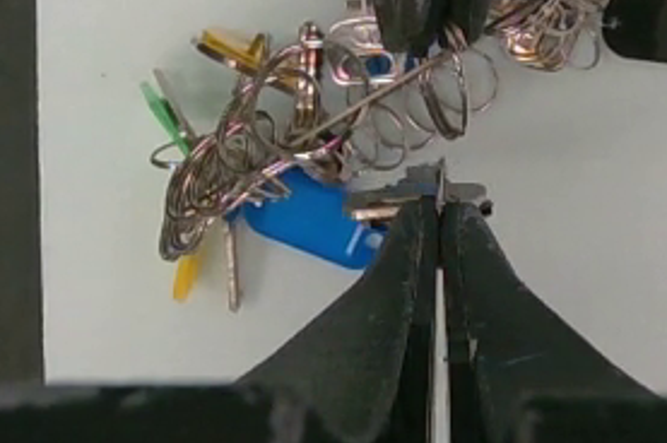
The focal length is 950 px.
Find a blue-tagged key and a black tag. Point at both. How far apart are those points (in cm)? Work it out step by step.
Blue-tagged key: at (307, 220), depth ≈ 28.7 cm
Black tag: at (648, 27), depth ≈ 30.6 cm
Difference in the image plane ≈ 12.4 cm
Depth difference = 30.6 - 28.7 = 1.9 cm
Total distance = sqrt(difference in the image plane^2 + depth difference^2) = sqrt(12.4^2 + 1.9^2) = 12.5 cm
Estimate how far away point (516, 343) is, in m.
0.088
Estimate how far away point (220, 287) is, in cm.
29.3
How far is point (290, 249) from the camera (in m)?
0.294
